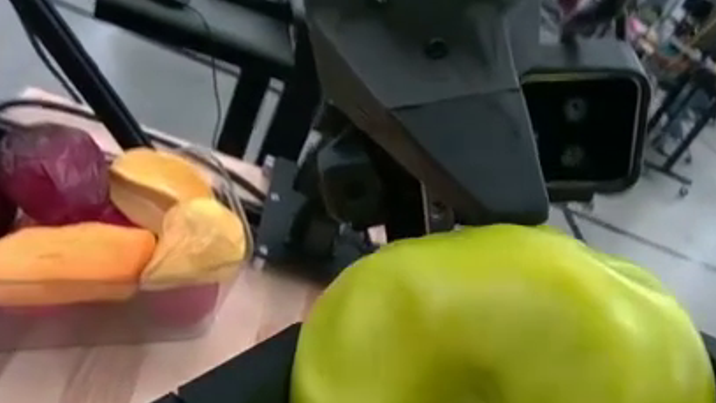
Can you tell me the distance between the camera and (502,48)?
126 millimetres

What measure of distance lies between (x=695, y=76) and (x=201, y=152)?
4696mm

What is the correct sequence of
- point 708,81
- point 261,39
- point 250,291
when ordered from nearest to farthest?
point 250,291 < point 261,39 < point 708,81

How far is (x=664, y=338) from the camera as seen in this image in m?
0.075

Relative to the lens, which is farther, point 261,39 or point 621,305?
point 261,39

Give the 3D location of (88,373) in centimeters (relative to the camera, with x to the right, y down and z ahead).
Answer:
(-21.5, 14.0, 48.3)

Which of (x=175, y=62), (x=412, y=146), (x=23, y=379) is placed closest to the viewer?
(x=412, y=146)

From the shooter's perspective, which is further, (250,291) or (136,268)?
(250,291)

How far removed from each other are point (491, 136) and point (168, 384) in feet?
1.524

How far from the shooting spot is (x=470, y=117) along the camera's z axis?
0.372 ft

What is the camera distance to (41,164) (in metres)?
0.483

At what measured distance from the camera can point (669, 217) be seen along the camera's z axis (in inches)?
159.41

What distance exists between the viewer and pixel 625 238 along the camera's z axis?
3397 mm

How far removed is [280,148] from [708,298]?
3.162 meters

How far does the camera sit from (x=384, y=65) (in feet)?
0.424

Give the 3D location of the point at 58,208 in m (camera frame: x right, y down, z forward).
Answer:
(-0.231, 0.007, 0.482)

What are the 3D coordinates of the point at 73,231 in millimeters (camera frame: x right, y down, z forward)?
(-212, 24, 463)

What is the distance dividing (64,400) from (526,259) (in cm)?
47.2

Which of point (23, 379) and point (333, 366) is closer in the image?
point (333, 366)

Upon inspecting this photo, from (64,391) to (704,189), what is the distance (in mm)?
5681

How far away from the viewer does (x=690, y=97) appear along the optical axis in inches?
181.16

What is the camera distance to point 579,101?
184 millimetres

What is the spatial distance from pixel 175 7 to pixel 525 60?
0.927m
